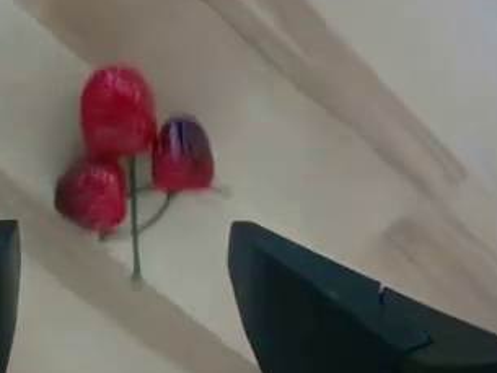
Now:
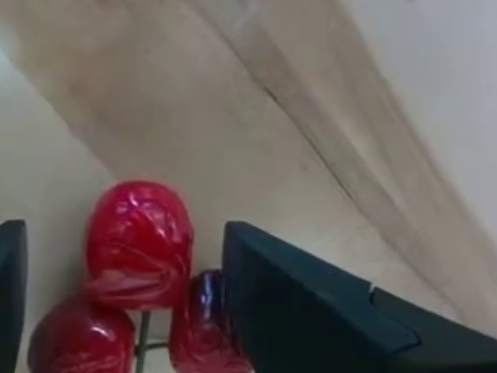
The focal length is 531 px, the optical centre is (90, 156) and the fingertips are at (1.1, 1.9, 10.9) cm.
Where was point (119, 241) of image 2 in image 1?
[100, 106]
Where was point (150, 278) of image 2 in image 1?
[130, 132]
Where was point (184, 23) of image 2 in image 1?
out of view
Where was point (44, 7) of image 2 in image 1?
out of view
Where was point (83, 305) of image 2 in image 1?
[86, 158]
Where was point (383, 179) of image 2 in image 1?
[288, 42]
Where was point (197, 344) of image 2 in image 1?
[173, 165]
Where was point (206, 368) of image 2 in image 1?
[182, 182]
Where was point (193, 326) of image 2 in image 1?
[167, 155]
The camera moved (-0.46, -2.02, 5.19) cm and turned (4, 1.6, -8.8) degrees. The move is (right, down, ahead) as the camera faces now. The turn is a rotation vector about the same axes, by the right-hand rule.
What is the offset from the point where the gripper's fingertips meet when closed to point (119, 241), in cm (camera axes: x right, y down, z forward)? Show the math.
Match in image 1: (100, 106)
Lens distortion: small
Corrected for the turn = (100, 106) rotated by (-4, -1.6, 8.8) degrees = (90, 144)
Shift in y = 144 - 241 = -97 px
Pixels from centre = 144 - 156 = -12 px
Depth = (focal length * move down - pixels from centre * move ahead) / shift = (531 * (-2.02) - (-12) * 5.19) / (-97) = (-1072.62 - (-62.28)) / (-97) = -1010.34 / (-97) = 10.4 cm
Right of the camera = (x - centre x) * depth / focal length = (119 - 90) * 10.4 / 531 = 0.6 cm
Down from the camera = (y - centre y) * depth / focal length = (241 - 156) * 10.4 / 531 = 1.7 cm
From the fingertips = (right, down, depth) - fingertips = (0.6, 1.7, 10.4) - (1.1, 1.9, 10.9) = (-0.5, -0.2, -0.5) cm
Between the fingers? yes
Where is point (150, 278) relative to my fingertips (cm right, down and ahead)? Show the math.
Match in image 1: (130, 132)
Lens distortion: small
Corrected for the turn = (130, 132) rotated by (-4, -1.6, 8.8) degrees = (116, 174)
Shift in y = 174 - 278 = -104 px
Pixels from centre = 174 - 156 = 18 px
Depth = (focal length * move down - pixels from centre * move ahead) / shift = (531 * (-2.02) - 18 * 5.19) / (-104) = (-1072.62 - 93.42) / (-104) = -1166.04 / (-104) = 11.2 cm
Right of the camera = (x - centre x) * depth / focal length = (150 - 90) * 11.2 / 531 = 1.3 cm
Down from the camera = (y - centre y) * depth / focal length = (278 - 156) * 11.2 / 531 = 2.6 cm
From the fingertips = (right, down, depth) - fingertips = (1.3, 2.6, 11.2) - (1.1, 1.9, 10.9) = (0.2, 0.7, 0.3) cm
Between the fingers? yes
